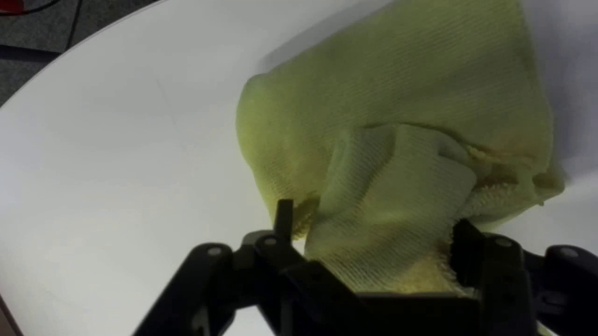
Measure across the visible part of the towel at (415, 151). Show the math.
Physical span ≈ 12.8 cm
Opposite edges: (262, 195), (550, 114)
Span in the image = √((550 − 262)² + (195 − 114)²) = 299 px
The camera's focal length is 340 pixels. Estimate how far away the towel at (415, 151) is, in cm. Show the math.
Distance from the camera = focal length × physical span / span in the image = 340 × 12.8 / 299 = 14.6 cm
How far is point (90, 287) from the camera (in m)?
0.314
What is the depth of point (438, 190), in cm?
13.3
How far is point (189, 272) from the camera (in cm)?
10.3
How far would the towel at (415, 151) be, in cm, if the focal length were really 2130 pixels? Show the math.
Distance from the camera = focal length × physical span / span in the image = 2130 × 12.8 / 299 = 91.2 cm
